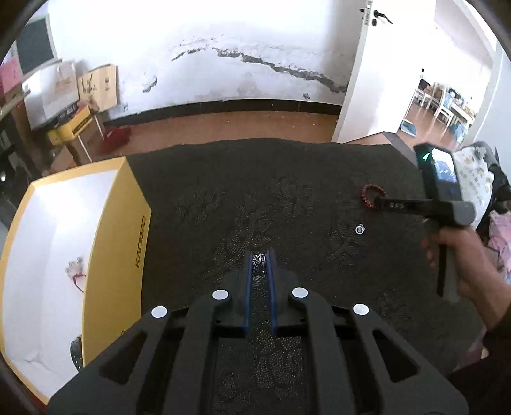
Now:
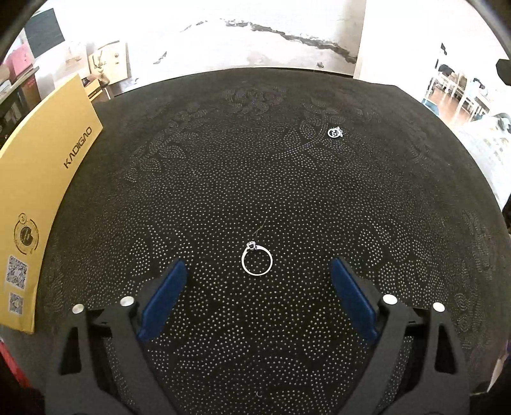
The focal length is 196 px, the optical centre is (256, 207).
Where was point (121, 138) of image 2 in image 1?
[187, 232]
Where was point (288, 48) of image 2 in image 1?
[277, 80]
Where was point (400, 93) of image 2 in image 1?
[396, 156]
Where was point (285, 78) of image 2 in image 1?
[312, 161]
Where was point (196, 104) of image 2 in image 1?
[252, 199]
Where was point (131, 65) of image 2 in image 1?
[120, 91]
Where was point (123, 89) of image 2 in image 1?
[111, 116]
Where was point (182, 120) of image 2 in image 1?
[247, 219]
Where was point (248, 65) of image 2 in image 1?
[239, 97]
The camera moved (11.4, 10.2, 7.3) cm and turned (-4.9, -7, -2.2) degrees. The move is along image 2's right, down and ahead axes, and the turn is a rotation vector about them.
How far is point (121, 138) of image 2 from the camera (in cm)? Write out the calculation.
Same point in image 1: (187, 232)
Lens distortion: too large to triangulate
Depth ≈ 20.6 cm
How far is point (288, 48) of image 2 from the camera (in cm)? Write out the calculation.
Same point in image 1: (277, 80)
Lens distortion: too large to triangulate
Depth ≈ 108.1 cm
